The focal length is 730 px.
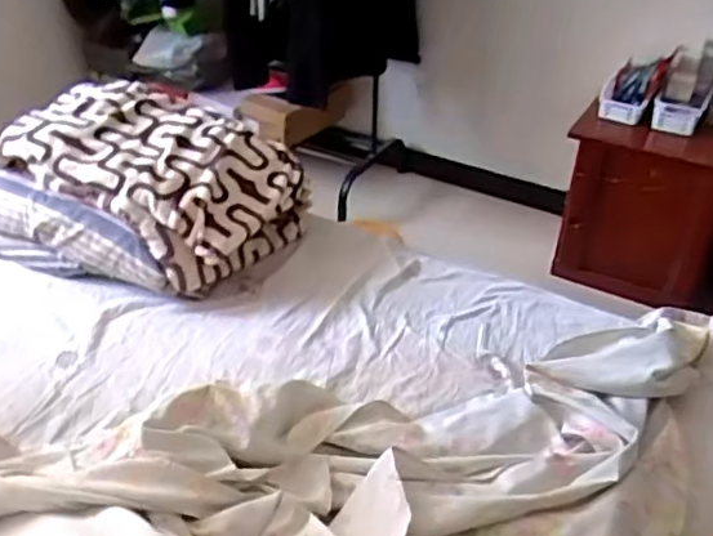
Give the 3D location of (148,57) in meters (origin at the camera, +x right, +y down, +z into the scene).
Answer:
(-0.689, -0.698, 2.471)

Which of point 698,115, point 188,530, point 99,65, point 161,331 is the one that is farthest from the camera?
point 99,65

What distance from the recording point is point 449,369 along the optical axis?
1.321 m

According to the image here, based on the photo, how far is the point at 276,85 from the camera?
239.3 cm

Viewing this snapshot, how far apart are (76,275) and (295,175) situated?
0.503m

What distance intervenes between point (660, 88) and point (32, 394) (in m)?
1.585

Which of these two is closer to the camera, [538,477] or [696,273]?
[538,477]

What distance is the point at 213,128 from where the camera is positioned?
5.273ft

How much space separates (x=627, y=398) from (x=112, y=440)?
32.95 inches

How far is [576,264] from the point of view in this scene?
6.617 feet

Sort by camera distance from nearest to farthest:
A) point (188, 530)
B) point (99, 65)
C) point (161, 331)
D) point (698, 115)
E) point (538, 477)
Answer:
point (188, 530)
point (538, 477)
point (161, 331)
point (698, 115)
point (99, 65)

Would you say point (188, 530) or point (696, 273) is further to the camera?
point (696, 273)

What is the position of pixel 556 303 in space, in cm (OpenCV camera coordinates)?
(39.5, 7.0, 145.1)

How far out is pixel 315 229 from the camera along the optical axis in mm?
1655

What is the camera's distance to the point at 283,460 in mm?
1106

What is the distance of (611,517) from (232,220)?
0.885m

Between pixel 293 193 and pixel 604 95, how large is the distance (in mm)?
845

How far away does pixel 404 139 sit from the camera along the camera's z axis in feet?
8.161

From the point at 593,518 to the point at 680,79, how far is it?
126.9 cm

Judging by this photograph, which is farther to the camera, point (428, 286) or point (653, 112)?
point (653, 112)

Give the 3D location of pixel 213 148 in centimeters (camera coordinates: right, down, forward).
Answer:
(-30.2, -25.1, 156.4)

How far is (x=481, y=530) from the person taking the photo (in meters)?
0.998

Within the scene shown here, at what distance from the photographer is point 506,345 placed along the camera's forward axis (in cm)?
137.8
